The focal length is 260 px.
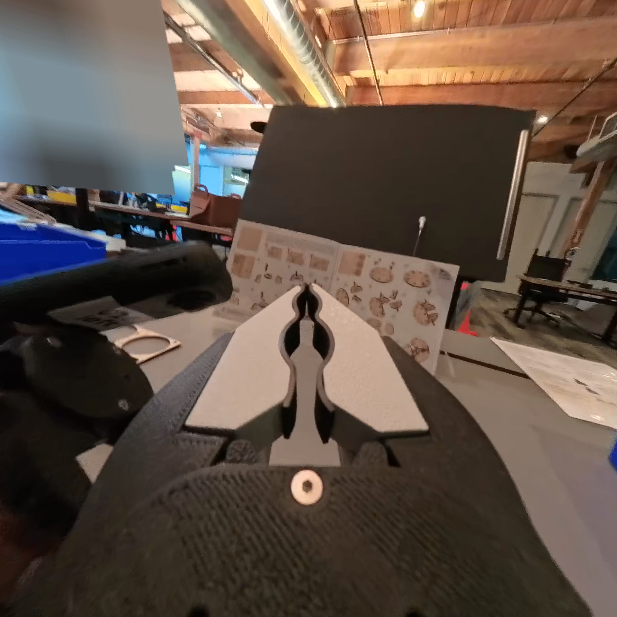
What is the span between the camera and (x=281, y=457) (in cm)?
21.0

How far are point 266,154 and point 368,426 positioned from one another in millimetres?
563

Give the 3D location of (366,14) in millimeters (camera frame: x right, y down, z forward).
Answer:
(713, -3594, 3166)

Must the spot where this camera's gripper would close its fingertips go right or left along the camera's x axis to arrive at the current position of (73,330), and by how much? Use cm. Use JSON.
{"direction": "left", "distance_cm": 12.4}

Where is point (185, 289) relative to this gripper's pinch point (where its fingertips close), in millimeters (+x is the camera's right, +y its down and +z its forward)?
(-61, 5, -24)

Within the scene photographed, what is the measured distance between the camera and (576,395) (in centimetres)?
38.8

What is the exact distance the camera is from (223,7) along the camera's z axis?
2.456 m

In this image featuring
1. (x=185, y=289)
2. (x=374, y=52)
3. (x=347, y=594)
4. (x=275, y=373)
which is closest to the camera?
(x=347, y=594)

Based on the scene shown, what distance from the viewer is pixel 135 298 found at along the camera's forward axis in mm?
126

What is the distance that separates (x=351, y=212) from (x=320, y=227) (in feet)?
0.190

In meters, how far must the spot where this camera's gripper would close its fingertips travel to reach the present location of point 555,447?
0.329

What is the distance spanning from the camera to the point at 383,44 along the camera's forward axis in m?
3.555

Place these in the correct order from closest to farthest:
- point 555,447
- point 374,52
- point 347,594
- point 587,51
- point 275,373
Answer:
point 347,594 < point 275,373 < point 555,447 < point 587,51 < point 374,52

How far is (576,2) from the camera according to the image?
2599 millimetres

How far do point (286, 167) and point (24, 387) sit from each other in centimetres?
49.4

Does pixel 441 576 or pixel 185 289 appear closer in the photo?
pixel 441 576

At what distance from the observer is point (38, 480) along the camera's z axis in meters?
0.085

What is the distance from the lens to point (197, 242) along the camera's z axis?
0.135 meters

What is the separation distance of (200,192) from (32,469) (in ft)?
8.325

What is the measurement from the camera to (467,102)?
164.00 inches

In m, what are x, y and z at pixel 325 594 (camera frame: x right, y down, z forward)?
(0.002, 0.042, 0.038)

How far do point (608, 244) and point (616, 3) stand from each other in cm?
392.5

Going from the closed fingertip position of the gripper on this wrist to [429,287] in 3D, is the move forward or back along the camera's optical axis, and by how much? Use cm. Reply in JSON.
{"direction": "forward", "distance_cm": 23.5}

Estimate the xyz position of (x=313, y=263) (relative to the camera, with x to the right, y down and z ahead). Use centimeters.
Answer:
(0.9, -7.4, 42.1)

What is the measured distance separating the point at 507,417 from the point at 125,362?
0.392 meters

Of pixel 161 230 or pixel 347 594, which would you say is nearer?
pixel 347 594

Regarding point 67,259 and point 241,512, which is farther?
point 67,259
